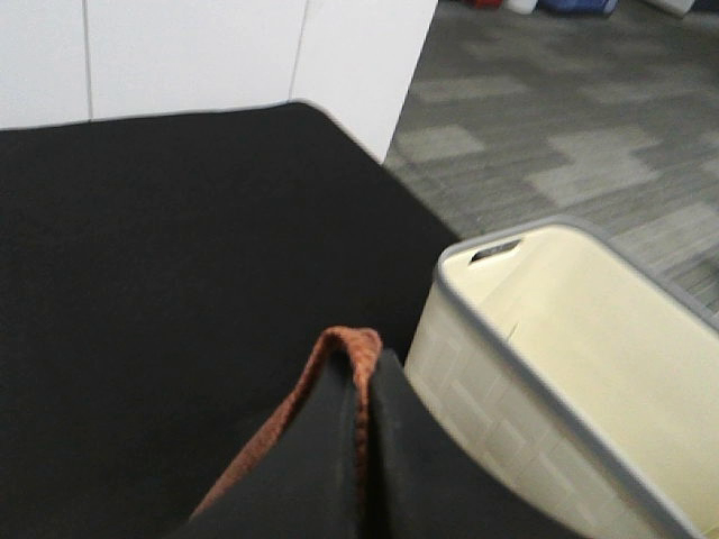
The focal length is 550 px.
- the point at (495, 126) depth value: 298 cm
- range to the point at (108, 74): 91 cm
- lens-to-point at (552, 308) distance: 71 cm
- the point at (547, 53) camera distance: 414 cm
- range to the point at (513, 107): 324 cm
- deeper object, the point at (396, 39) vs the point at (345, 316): The point at (396, 39)
